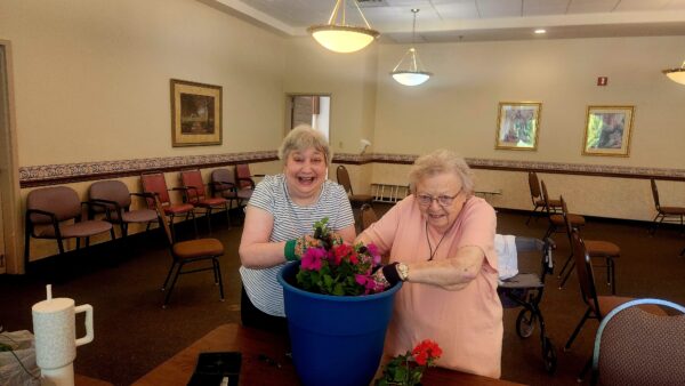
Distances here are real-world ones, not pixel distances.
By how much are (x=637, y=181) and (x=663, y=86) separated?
157 cm

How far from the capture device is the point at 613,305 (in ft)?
9.24

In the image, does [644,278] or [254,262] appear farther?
[644,278]

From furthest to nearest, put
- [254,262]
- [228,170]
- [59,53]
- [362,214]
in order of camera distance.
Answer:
[228,170] > [59,53] > [362,214] > [254,262]

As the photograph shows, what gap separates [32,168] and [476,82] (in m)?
7.05

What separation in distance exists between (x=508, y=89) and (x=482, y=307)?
7.69 m

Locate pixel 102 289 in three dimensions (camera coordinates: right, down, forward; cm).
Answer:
(-212, 85, 403)

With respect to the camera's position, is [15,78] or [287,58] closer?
[15,78]

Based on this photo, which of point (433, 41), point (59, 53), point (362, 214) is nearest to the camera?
point (362, 214)

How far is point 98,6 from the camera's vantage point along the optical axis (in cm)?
484

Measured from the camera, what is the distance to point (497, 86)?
8344 mm

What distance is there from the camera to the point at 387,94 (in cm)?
909

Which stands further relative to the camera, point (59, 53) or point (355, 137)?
point (355, 137)

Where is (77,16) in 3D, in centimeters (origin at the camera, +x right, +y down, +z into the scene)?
(-267, -178, 460)

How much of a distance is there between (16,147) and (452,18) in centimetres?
610

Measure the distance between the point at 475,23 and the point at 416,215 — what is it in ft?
21.6

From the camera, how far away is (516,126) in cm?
833

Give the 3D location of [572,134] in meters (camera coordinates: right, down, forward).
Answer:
(4.03, -1.03, 8.02)

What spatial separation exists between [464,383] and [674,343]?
31.5 inches

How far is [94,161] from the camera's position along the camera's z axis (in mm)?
4969

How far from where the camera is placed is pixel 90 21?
476 cm

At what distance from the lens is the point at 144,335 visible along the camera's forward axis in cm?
321

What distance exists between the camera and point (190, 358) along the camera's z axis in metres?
1.28
